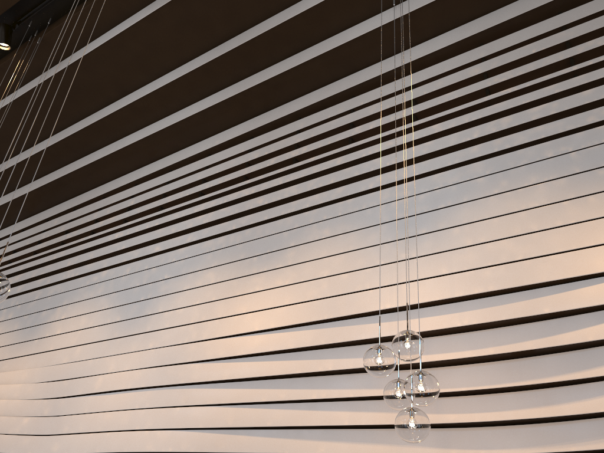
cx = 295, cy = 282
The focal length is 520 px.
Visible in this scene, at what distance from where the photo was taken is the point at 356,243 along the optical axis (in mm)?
3958

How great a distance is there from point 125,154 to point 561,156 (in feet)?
15.6

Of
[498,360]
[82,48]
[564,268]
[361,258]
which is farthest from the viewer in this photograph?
[82,48]

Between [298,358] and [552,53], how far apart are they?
301 cm

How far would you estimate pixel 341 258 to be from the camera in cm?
397

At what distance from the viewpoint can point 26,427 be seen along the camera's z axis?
5.02m

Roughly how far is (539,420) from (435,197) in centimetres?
164

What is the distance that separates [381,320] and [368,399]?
56 cm

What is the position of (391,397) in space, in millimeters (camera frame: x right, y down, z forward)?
(509, 607, 2757)

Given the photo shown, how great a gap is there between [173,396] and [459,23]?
12.9 ft

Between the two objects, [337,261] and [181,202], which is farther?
[181,202]

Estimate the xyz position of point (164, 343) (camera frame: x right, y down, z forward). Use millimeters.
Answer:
(-1169, 540, 4617)

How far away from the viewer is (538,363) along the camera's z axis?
10.1 feet

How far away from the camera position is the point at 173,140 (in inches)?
233

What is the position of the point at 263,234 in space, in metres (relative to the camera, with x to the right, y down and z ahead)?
(-0.29, -0.42, 4.56)

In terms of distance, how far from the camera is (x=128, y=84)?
18.8ft

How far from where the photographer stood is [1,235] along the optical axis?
7861 mm

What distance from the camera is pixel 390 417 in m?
3.49

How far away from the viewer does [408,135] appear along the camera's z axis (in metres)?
4.17

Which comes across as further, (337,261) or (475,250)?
(337,261)

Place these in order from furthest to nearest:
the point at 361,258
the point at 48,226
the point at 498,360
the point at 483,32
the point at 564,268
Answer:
the point at 48,226, the point at 483,32, the point at 361,258, the point at 498,360, the point at 564,268

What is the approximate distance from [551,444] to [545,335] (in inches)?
24.6

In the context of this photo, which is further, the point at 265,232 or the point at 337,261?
the point at 265,232
